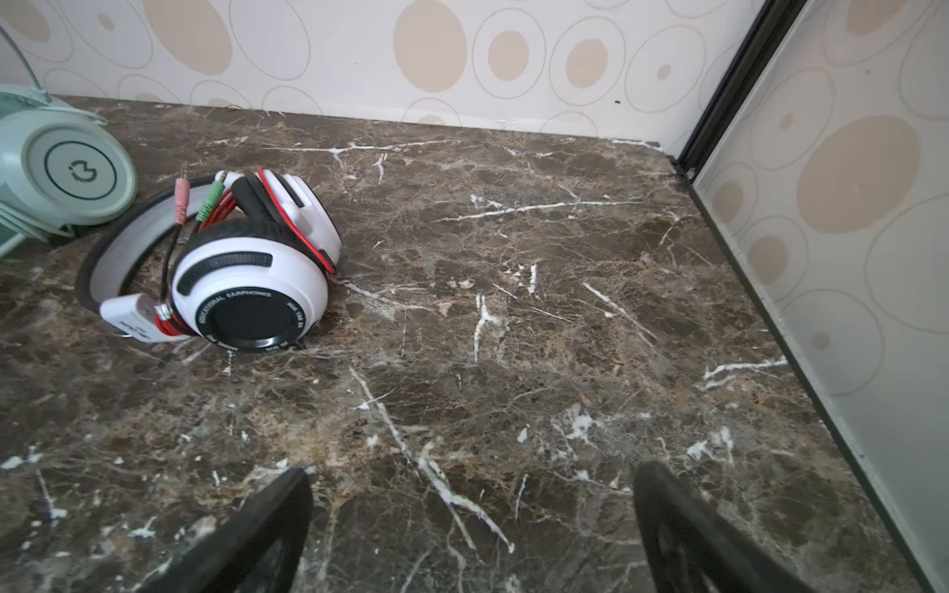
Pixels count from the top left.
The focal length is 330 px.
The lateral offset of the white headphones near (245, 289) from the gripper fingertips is 5.9 inches to the left.
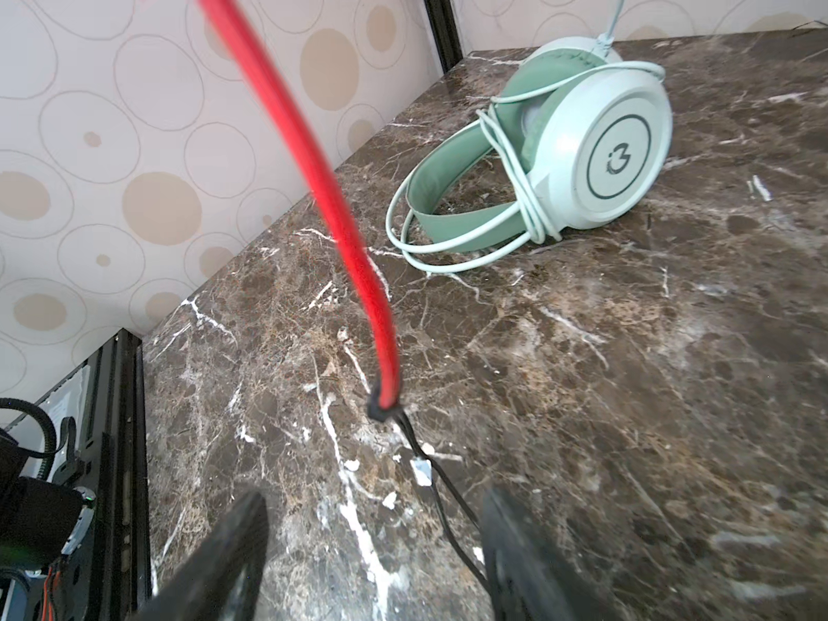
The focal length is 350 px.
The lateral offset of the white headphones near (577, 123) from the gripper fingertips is 5.3 inches to the right.
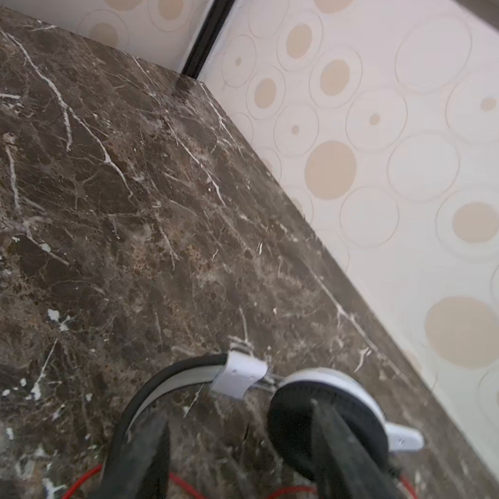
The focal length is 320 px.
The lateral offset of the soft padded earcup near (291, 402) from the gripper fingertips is 1.7 inches to the right.
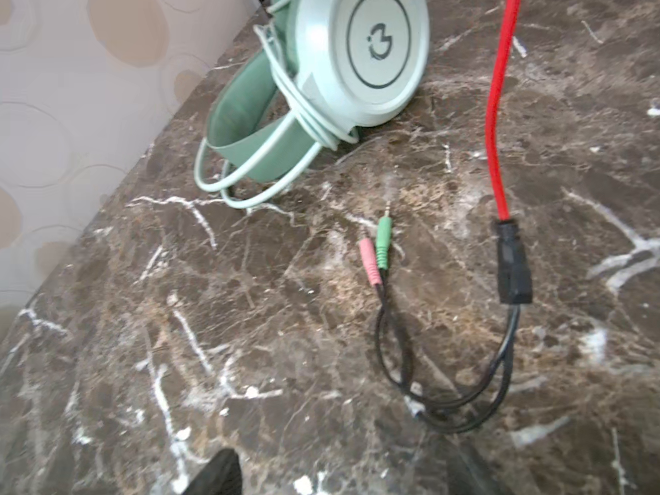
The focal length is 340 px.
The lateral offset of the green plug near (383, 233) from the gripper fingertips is 1.1 inches to the right.
